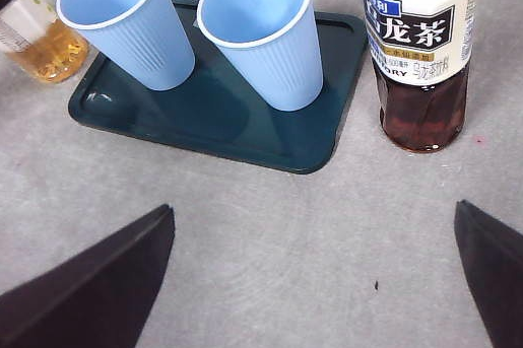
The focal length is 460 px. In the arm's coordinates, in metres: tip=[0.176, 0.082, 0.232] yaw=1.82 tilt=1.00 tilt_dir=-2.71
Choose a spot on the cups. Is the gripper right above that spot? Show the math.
Cups: at (128, 18)
Spot straight below the gripper: (401, 339)
Error right in the picture ~ -0.168 m
Error up in the picture ~ 0.204 m
Picture right, in the arm's axes = (cos(yaw), sin(yaw)) = (cos(1.82), sin(1.82)) = (-0.247, 0.969)
Picture up, in the arm's axes = (-sin(yaw), cos(yaw)) = (-0.969, -0.247)
Move = error right * picture right + error up * picture up = -0.168 * (-0.247, 0.969) + 0.204 * (-0.969, -0.247) = (-0.156, -0.213) m
Goal = tip + move = (0.176, 0.082) + (-0.156, -0.213) = (0.020, -0.131) m
Length of the move = sqrt((-0.156)**2 + (-0.213)**2) = 0.264 m
Lined up (within 0.02 m)? 0.264 >= 0.02, so no
